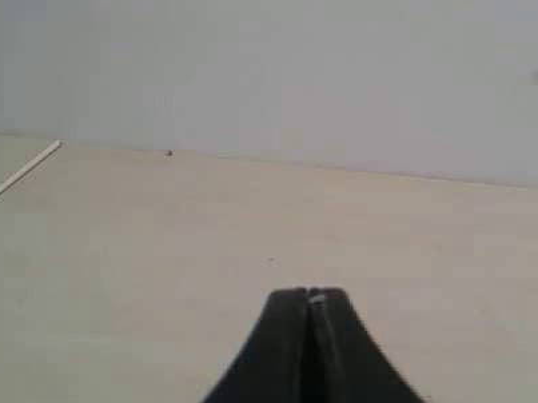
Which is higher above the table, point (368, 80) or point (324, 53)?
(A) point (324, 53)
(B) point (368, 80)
(A)
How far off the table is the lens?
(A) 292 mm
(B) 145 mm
(A)
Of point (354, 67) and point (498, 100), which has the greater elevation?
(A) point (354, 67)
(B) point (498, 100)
(A)
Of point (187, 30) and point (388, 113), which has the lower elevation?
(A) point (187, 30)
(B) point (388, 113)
(B)
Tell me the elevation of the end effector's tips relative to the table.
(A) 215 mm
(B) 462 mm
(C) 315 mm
(A)
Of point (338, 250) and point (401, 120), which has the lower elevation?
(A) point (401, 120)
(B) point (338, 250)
(B)
